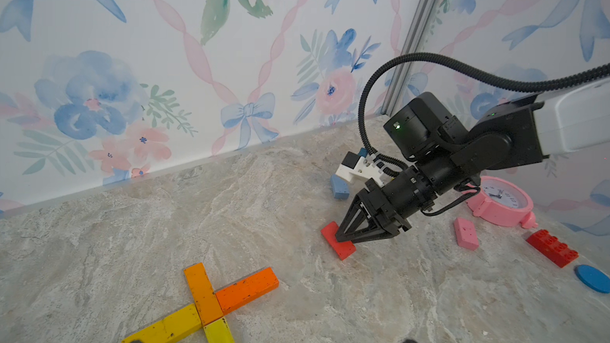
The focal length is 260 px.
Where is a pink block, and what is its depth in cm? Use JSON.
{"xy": [465, 230], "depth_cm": 49.2}
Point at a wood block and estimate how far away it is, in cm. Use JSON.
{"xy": [262, 282], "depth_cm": 38.2}
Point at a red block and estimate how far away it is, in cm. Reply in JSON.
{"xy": [556, 250], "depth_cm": 46.7}
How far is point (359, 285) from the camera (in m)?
0.409
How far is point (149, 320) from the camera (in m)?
0.347
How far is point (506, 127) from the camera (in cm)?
28.2
